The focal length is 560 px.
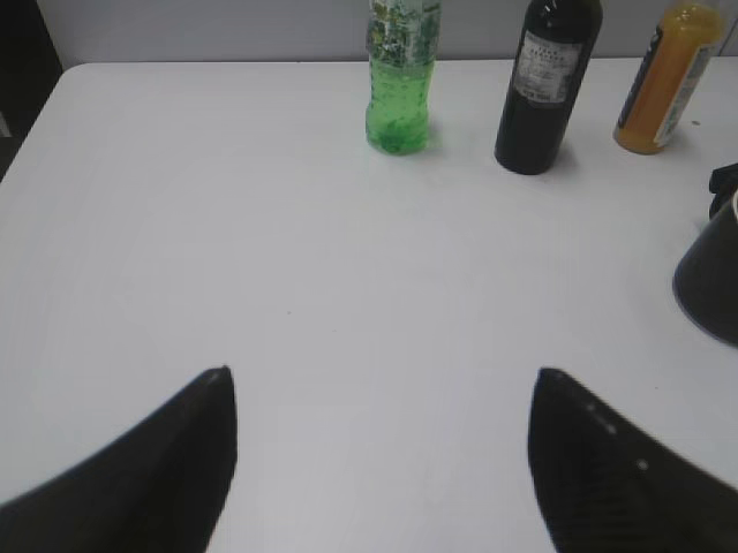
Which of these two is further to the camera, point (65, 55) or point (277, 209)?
point (65, 55)

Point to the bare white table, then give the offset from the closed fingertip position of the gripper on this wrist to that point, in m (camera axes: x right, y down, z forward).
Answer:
(288,266), offset (-0.064, -0.028, 0.300)

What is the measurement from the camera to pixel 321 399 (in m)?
0.344

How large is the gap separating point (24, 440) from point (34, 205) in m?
0.214

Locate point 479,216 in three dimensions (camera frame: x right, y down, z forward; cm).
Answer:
(8.8, -3.7, 46.7)

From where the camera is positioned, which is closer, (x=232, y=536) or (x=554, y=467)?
(x=554, y=467)

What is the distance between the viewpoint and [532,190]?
0.492 m

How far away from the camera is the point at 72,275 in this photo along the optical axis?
40.6 centimetres

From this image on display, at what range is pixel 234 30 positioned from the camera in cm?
62.3

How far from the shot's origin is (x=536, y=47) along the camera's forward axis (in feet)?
1.414

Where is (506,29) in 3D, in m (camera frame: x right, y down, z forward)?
(0.153, -0.262, 0.647)

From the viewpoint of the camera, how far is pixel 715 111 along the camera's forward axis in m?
0.596

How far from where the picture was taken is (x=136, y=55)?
0.633m

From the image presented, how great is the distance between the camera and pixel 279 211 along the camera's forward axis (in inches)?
18.25

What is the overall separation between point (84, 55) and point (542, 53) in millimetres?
493

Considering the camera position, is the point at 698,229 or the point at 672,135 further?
the point at 672,135

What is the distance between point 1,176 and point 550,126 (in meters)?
0.477

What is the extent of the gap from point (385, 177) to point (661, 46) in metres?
0.257
